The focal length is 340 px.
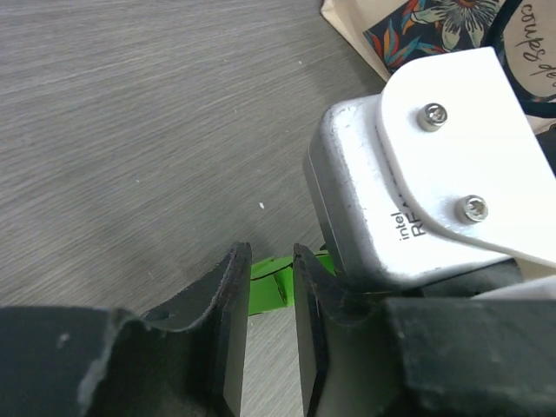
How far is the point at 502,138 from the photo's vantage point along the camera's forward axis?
6.8cm

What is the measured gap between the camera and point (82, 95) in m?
0.221

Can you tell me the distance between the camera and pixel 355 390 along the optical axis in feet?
0.158

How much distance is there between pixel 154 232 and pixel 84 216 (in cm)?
4.1

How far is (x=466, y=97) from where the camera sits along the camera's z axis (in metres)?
0.070

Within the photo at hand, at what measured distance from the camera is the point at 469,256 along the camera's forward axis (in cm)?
6.5

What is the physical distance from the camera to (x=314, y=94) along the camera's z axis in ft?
1.159

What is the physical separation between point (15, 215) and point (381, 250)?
20.1 centimetres

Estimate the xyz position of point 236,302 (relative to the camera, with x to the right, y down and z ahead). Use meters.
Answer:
(-0.011, 0.024, 0.090)

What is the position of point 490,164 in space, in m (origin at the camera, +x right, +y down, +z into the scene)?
(0.041, -0.009, 0.066)

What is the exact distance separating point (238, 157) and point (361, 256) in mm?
222

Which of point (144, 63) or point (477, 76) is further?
point (144, 63)

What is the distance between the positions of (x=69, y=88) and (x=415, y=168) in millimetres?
233

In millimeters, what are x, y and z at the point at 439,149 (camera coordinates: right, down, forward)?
(31, -12, 67)

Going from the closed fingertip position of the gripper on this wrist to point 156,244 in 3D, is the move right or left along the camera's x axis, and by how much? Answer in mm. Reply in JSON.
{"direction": "left", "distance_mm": 76}

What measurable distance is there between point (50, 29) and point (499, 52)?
375mm

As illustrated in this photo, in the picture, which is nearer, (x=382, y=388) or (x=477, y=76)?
(x=382, y=388)

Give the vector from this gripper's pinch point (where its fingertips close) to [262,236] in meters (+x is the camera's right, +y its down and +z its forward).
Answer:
(-0.009, 0.003, 0.120)

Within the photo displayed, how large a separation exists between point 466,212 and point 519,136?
2.2 cm

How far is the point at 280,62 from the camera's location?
1.108 ft

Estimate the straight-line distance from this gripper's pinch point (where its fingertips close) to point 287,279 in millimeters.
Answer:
31

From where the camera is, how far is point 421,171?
0.065 metres

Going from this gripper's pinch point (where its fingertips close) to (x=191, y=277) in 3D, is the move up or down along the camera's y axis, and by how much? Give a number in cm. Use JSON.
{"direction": "down", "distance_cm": 2.7}

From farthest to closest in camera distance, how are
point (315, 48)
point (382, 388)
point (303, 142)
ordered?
1. point (315, 48)
2. point (303, 142)
3. point (382, 388)

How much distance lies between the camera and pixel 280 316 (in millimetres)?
258

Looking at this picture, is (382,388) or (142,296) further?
(142,296)

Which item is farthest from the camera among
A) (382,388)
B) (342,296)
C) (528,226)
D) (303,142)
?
(303,142)
